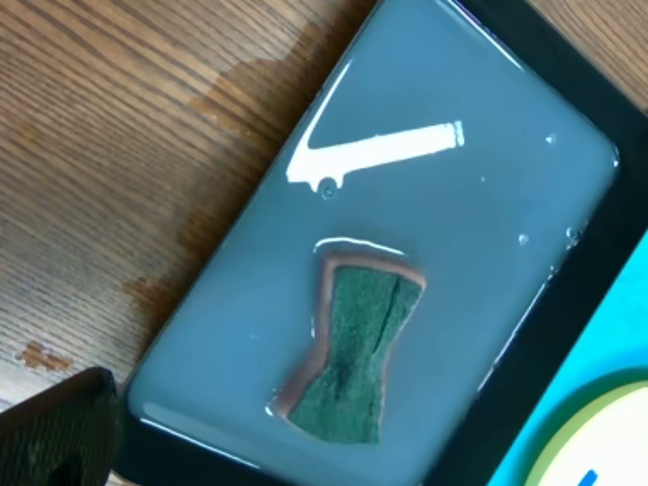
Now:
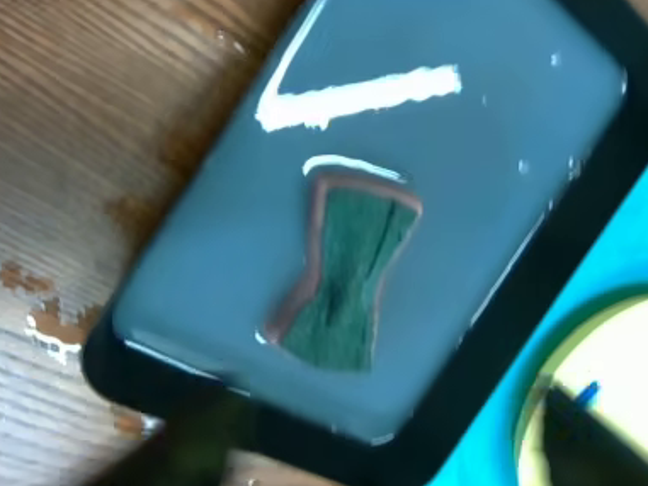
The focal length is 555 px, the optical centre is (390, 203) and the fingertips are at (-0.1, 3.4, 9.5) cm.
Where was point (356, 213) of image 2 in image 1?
[362, 289]
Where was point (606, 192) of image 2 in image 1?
[603, 263]
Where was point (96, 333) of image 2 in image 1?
[114, 410]
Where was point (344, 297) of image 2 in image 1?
[352, 371]
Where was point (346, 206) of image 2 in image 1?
[353, 283]
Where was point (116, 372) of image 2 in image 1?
[131, 449]
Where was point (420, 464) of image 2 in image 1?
out of view
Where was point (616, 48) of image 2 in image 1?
[606, 125]
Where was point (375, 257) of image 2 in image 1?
[381, 331]
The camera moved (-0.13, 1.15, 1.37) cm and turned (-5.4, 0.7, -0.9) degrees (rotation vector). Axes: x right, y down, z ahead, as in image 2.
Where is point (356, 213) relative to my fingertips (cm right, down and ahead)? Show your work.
Match in image 1: (362, 289)
Lens distortion: small
With the camera's turn undone = (362, 289) rotated by (5.4, -0.7, 0.9) degrees = (355, 236)
Disparity in y = 236 − 213 = 23 px
Pixels from centre = 236 − 203 = 33 px
Depth = (focal length × move down − pixels from centre × move ahead) / disparity = (555 × 1.15 − 33 × 1.37) / 23 = (638.25 − 45.21) / 23 = 593.04 / 23 = 25.8 cm
Right of the camera = (x − centre x) × depth / focal length = (356 − 390) × 25.8 / 555 = -1.6 cm
Down from the camera = (y − centre y) × depth / focal length = (213 − 203) × 25.8 / 555 = 0.5 cm
Offset = (right, down, depth) − fingertips = (-1.6, 0.5, 25.8) − (-0.1, 3.4, 9.5) = (-1.5, -2.9, 16.3) cm
Would closing now pinch that exact spot? no
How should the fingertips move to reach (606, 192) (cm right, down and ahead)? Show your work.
Match in image 1: (603, 263)
Lens distortion: small
With the camera's turn undone = (603, 263) rotated by (5.4, -0.7, 0.9) degrees = (593, 214)
Disparity in y = 214 − 192 = 22 px
Pixels from centre = 214 − 203 = 11 px
Depth = (focal length × move down − pixels from centre × move ahead) / disparity = (555 × 1.15 − 11 × 1.37) / 22 = (638.25 − 15.07) / 22 = 623.18 / 22 = 28.3 cm
Right of the camera = (x − centre x) × depth / focal length = (606 − 390) × 28.3 / 555 = 11.0 cm
Down from the camera = (y − centre y) × depth / focal length = (192 − 203) × 28.3 / 555 = -0.6 cm
Offset = (right, down, depth) − fingertips = (11.0, -0.6, 28.3) − (-0.1, 3.4, 9.5) = (11.1, -4.0, 18.8) cm
Would closing now pinch that exact spot? no
